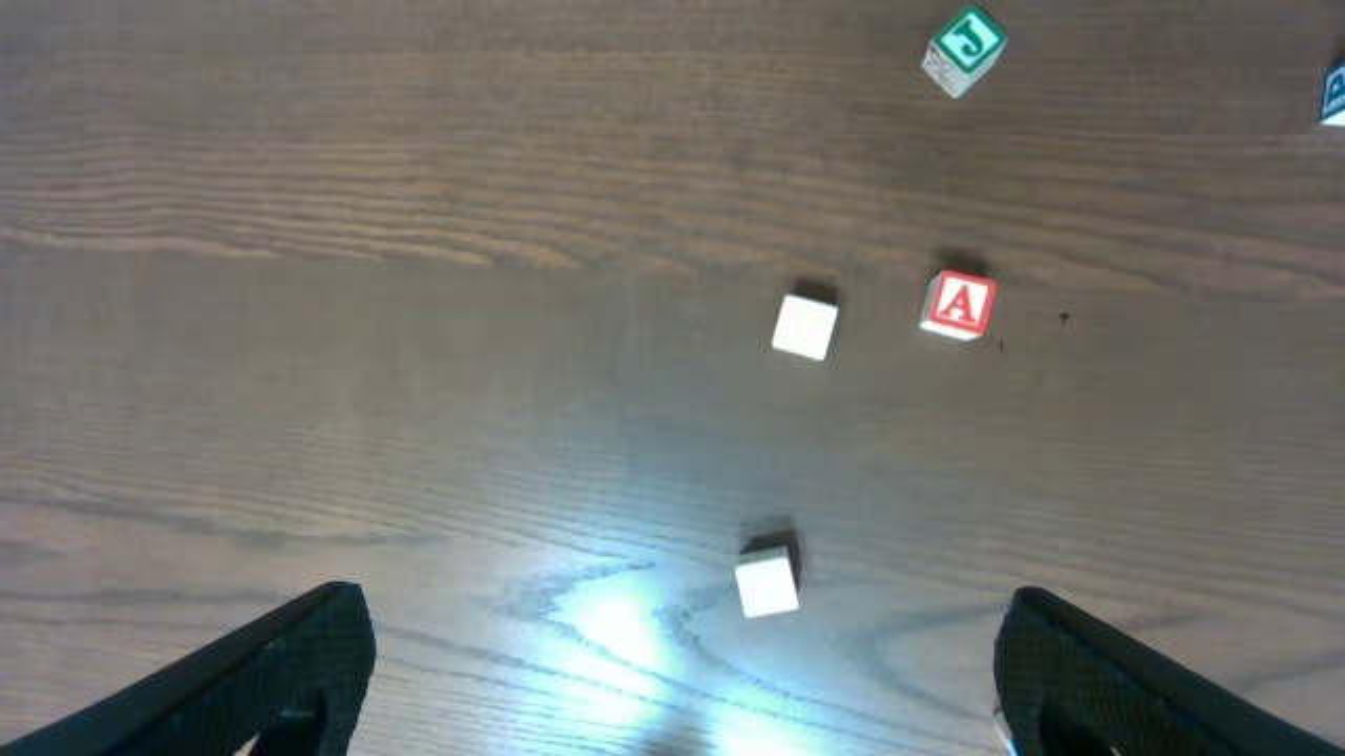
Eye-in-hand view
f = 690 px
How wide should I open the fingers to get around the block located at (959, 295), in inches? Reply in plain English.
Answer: That'd be about 1.3 in.
